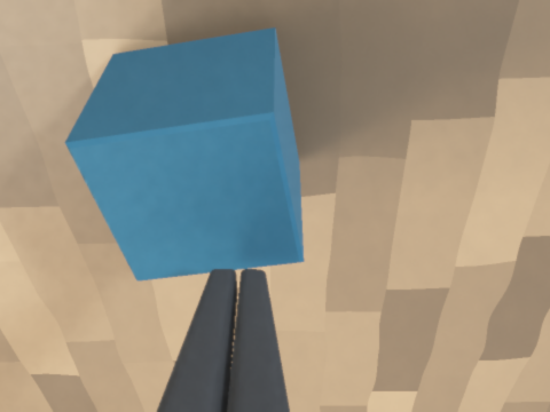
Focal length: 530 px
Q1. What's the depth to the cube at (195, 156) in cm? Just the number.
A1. 10

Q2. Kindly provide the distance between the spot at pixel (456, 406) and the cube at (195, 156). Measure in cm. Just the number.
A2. 20

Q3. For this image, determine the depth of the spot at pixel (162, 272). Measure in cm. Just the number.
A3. 13

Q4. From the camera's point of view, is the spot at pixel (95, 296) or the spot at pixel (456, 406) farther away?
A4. spot at pixel (456, 406)

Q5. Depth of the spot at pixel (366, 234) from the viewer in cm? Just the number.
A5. 17

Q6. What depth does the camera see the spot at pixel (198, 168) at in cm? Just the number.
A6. 11

